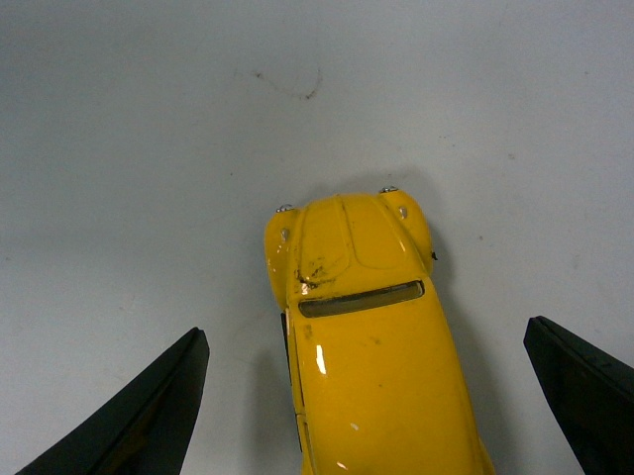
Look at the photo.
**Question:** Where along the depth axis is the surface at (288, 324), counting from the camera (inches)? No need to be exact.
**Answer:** 4

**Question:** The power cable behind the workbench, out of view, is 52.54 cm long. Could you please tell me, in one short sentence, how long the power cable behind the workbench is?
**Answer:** The power cable is 52.54 cm long.

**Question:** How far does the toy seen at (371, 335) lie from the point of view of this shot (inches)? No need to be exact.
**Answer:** 4

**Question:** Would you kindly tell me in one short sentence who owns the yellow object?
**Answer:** I can't tell from the photo who owns it.

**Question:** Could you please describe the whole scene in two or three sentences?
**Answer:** A yellow toy car with rounded fenders sits on a plain grey surface, seen from above. Its paint has a few dark scuffs, and the surface has some small specks and a curved mark. Two dark gripper fingers reach in from the lower left and lower right.

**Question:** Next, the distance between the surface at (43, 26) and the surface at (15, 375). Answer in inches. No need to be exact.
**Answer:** 5

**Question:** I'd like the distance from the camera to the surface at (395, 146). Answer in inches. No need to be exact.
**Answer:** 6

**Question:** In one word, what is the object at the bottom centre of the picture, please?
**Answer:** Car

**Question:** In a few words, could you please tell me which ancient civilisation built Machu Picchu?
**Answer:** The Inca civilisation

